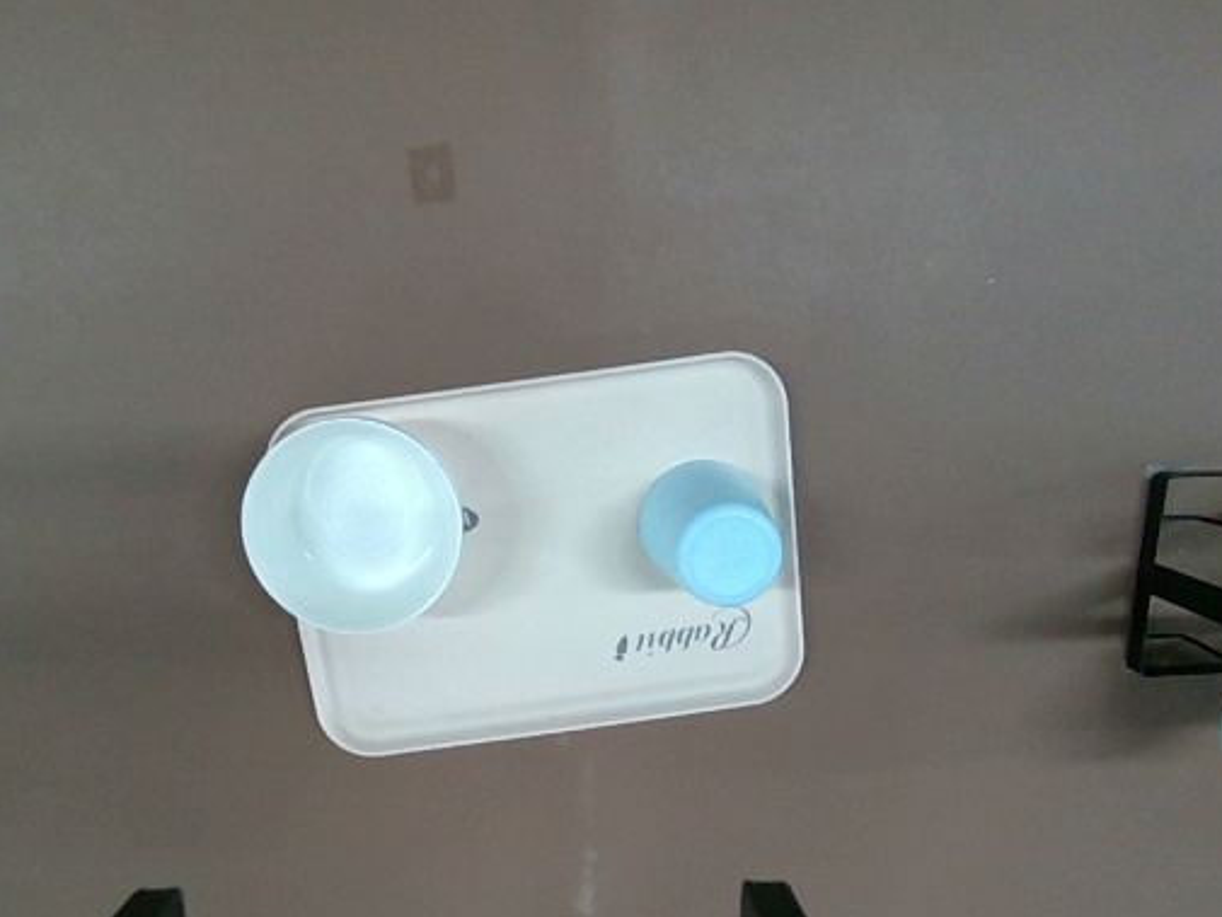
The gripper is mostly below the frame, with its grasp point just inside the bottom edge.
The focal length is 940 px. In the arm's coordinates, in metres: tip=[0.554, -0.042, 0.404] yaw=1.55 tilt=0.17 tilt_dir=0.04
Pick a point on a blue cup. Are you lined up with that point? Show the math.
Blue cup: pixel (705, 523)
Where the gripper would land: (503, 473)
Error right in the picture ≈ 0.105 m
Error up in the picture ≈ -0.013 m
Picture right, in the arm's axes = (cos(yaw), sin(yaw)) = (cos(1.55), sin(1.55)) = (0.021, 1.000)
Picture up, in the arm's axes = (-sin(yaw), cos(yaw)) = (-1.000, 0.021)
Move = error right * picture right + error up * picture up = 0.105 * (0.021, 1.000) + (-0.013) * (-1.000, 0.021) = (0.015, 0.105) m
Target = tip + move = (0.554, -0.042) + (0.015, 0.105) = (0.569, 0.063) m
Distance to move = sqrt(0.015^2 + 0.105^2) = 0.106 m
Lined up (within 0.02 m)? 0.106 >= 0.02, so no
